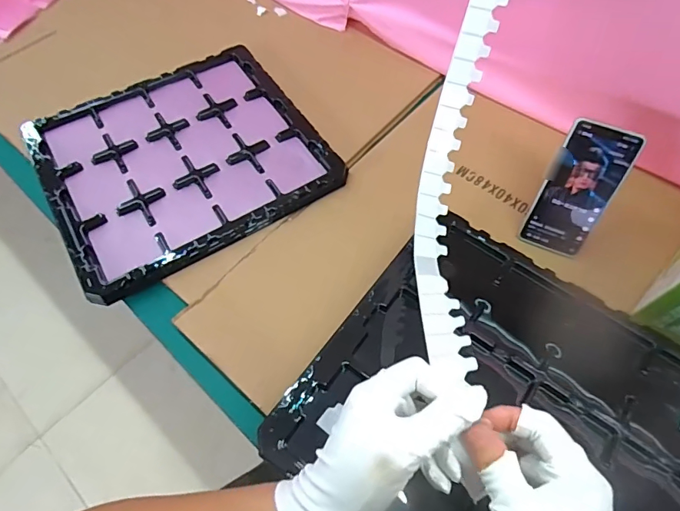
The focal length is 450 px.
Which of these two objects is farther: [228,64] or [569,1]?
[228,64]

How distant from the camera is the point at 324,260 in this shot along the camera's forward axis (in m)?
0.594

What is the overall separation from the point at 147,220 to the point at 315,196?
22.9 cm

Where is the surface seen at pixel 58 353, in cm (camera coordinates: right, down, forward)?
(-88.9, 30.7, 139.8)

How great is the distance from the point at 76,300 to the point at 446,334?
4.606 ft

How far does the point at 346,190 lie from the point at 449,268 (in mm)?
203

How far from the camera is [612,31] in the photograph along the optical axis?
620mm

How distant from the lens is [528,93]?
0.679 meters

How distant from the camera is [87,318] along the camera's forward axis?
4.689ft

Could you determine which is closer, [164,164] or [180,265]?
[180,265]

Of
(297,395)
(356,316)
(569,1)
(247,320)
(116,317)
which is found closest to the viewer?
(297,395)

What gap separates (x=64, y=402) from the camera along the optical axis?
142.9 cm

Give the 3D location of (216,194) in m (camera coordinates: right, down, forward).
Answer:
(-0.174, -0.086, 0.622)

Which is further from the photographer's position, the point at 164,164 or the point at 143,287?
the point at 164,164

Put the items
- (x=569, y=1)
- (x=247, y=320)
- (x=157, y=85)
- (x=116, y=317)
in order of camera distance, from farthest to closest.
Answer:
(x=116, y=317) → (x=157, y=85) → (x=569, y=1) → (x=247, y=320)

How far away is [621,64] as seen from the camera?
2.088 ft

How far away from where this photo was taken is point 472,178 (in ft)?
2.156

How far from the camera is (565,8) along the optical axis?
0.614 m

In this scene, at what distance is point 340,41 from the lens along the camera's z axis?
801 millimetres

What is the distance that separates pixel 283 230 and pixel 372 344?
0.221 meters

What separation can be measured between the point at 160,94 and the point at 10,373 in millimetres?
1079

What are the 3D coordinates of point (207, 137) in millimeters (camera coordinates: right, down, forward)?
(-201, -179, 671)

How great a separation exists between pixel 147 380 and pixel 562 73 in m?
1.233
